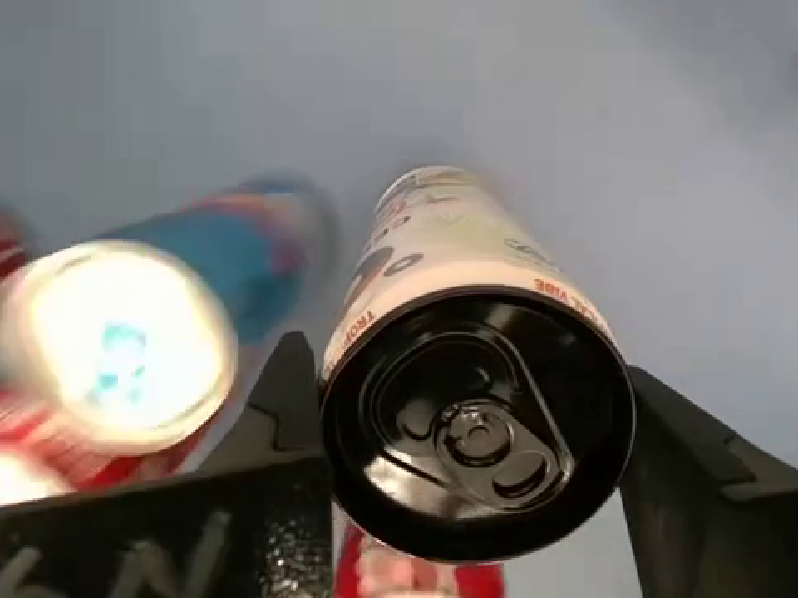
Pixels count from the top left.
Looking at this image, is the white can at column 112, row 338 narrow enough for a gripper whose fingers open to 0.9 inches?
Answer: nope
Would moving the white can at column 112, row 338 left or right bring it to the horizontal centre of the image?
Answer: right
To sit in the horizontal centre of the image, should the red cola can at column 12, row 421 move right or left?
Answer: right
